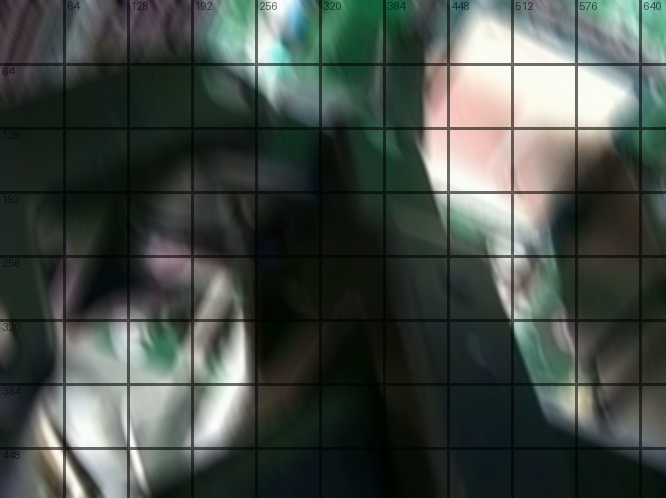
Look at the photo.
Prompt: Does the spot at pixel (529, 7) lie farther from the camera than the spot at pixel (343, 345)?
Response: Yes

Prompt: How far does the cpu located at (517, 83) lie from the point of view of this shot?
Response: ~14.0 cm

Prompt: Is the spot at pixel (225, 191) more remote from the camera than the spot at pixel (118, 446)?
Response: No

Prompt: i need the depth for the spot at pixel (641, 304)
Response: ~12.2 cm

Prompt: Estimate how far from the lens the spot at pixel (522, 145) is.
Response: ~14.5 cm

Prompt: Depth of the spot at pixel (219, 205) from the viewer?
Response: ~11.1 cm

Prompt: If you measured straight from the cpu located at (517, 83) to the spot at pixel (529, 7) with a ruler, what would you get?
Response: ~1.3 cm

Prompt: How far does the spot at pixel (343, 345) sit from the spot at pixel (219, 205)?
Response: ~3.0 cm

